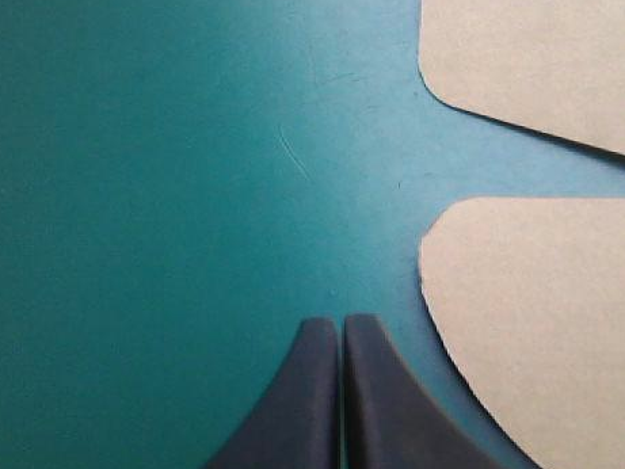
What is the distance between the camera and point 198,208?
0.219 metres

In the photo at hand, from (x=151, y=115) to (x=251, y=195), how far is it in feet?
0.154

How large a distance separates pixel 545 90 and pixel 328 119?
6.9 cm

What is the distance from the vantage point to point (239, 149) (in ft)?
0.724

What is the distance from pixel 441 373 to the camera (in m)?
0.194

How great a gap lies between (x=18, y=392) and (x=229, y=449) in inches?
6.36

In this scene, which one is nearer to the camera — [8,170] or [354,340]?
[354,340]

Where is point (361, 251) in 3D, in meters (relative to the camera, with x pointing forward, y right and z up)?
(0.206, 0.015, -0.005)

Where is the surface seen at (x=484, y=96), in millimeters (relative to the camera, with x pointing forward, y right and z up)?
(208, 54, 44)

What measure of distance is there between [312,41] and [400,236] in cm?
7.4

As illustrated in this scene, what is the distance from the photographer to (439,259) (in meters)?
0.200

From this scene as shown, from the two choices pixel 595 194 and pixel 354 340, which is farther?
pixel 595 194

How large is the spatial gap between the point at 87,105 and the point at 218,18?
55mm

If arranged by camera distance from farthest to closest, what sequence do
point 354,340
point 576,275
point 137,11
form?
point 137,11
point 576,275
point 354,340

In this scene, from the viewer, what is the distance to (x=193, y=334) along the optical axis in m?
0.210

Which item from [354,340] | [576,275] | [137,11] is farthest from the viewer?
[137,11]

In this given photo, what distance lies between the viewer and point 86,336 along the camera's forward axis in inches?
8.52

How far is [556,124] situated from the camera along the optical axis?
0.664 feet

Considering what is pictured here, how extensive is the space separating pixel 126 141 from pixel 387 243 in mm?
95

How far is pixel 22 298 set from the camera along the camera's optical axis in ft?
0.732

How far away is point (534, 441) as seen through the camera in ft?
0.609

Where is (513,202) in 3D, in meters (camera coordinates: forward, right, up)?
(0.200, 0.060, 0.010)

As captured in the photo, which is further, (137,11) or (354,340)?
(137,11)
